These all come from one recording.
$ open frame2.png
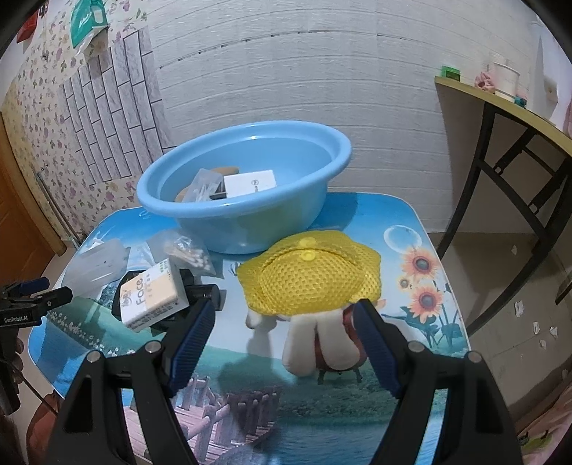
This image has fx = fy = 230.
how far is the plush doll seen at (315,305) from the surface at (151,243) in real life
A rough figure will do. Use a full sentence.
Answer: Between the surface at (151,243) and the plush doll seen at (315,305), the distance is 20 cm.
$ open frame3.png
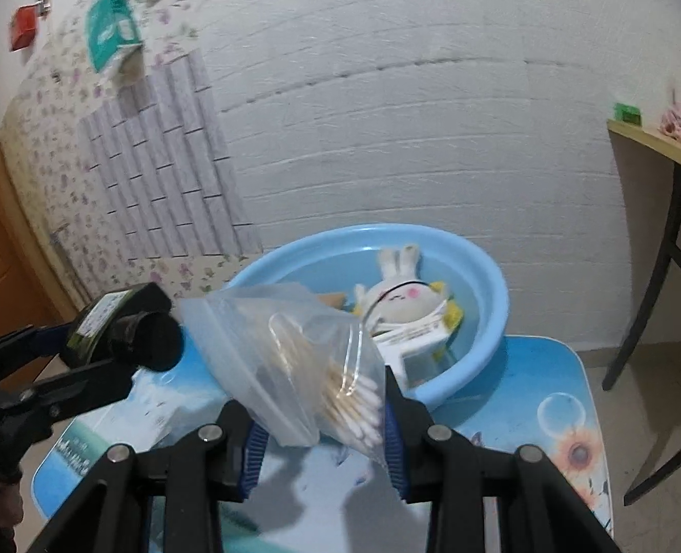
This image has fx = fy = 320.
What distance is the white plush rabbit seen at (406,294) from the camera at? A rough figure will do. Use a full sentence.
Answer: The z-distance from the camera to the white plush rabbit seen at (406,294) is 28 cm.
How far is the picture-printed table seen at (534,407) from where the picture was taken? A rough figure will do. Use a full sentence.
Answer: The picture-printed table seen at (534,407) sits 22 cm from the camera.
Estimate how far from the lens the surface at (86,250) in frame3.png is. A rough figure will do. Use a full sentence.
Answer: The surface at (86,250) in frame3.png lies at roughly 111 cm from the camera.
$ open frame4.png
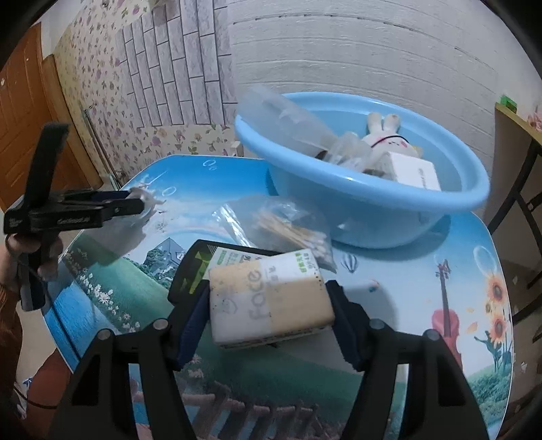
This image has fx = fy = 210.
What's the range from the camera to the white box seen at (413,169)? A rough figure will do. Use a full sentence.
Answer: By my estimate, the white box seen at (413,169) is 11 cm from the camera.
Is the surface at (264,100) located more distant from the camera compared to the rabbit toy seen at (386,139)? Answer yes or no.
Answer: No
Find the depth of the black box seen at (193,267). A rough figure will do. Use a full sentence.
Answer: Relative to the camera, the black box seen at (193,267) sits at a depth of 14 cm.
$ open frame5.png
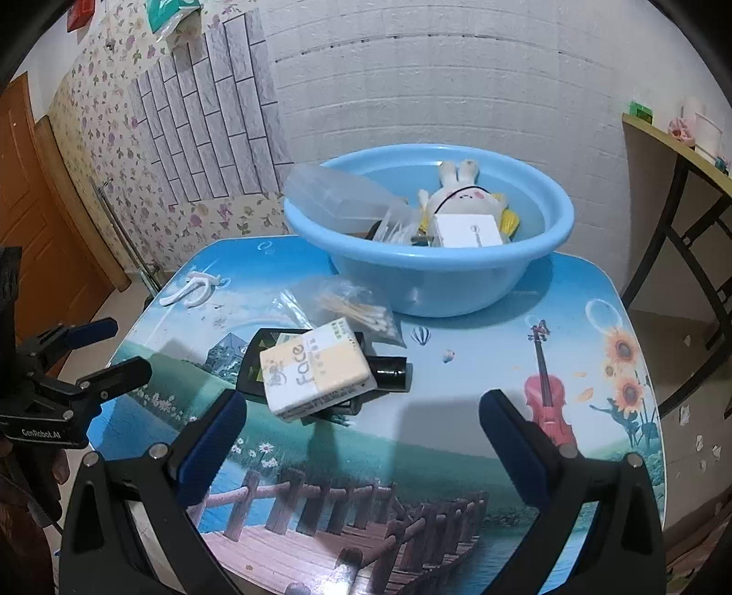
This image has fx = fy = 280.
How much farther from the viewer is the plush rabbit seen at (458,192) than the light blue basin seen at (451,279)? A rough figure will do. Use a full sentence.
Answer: The depth gap between the light blue basin seen at (451,279) and the farther plush rabbit seen at (458,192) is 8 cm.
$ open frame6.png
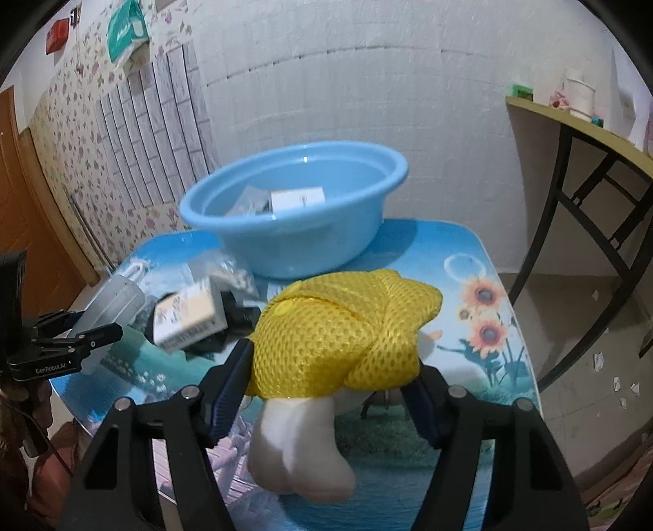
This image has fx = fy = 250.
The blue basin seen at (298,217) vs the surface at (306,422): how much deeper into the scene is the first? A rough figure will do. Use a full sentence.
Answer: The depth of the blue basin seen at (298,217) exceeds that of the surface at (306,422) by 8 cm.
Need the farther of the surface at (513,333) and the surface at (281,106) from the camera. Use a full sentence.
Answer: As for the surface at (513,333) and the surface at (281,106), the farther away is the surface at (281,106).
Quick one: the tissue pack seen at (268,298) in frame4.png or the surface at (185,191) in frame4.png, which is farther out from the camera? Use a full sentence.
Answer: Given the surface at (185,191) in frame4.png and the tissue pack seen at (268,298) in frame4.png, the farther one from the lens is the surface at (185,191) in frame4.png.
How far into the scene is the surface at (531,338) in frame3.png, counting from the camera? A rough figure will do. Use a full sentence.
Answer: The surface at (531,338) in frame3.png sits 29 cm from the camera.
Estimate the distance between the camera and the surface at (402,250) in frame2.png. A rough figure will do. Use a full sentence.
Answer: The camera sees the surface at (402,250) in frame2.png at a depth of 23 cm.
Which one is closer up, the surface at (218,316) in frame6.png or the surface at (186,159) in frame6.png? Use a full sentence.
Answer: Of the surface at (218,316) in frame6.png and the surface at (186,159) in frame6.png, the shallower in depth is the surface at (218,316) in frame6.png.
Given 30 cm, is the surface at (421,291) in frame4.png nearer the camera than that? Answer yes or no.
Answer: Yes
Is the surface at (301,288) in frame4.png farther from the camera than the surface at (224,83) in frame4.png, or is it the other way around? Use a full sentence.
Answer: Out of the surface at (301,288) in frame4.png and the surface at (224,83) in frame4.png, the one further from the camera is the surface at (224,83) in frame4.png.
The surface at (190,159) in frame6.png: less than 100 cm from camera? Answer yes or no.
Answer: Yes
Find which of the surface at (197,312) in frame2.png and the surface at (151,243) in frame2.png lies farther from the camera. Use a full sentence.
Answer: Out of the surface at (197,312) in frame2.png and the surface at (151,243) in frame2.png, the one further from the camera is the surface at (151,243) in frame2.png.
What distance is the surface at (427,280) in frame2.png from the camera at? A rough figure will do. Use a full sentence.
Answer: Measured from the camera, the surface at (427,280) in frame2.png is 19 cm away.
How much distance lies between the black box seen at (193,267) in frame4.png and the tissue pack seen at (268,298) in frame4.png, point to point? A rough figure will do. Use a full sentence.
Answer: From the black box seen at (193,267) in frame4.png to the tissue pack seen at (268,298) in frame4.png it is 7 cm.
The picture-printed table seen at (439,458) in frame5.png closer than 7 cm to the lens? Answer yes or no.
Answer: No
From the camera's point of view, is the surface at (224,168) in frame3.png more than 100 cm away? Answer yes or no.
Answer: No
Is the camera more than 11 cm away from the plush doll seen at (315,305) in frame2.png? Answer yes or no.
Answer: Yes
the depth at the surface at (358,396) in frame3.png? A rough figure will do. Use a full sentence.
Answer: Looking through the camera, the surface at (358,396) in frame3.png is about 10 cm away.
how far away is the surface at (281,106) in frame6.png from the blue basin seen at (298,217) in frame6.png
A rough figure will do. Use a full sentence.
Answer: The segment joining the blue basin seen at (298,217) in frame6.png and the surface at (281,106) in frame6.png has a length of 62 cm.
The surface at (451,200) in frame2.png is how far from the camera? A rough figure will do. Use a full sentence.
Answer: The surface at (451,200) in frame2.png sits 74 cm from the camera.
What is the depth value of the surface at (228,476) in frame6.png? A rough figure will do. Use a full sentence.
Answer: The surface at (228,476) in frame6.png is at a depth of 12 cm.
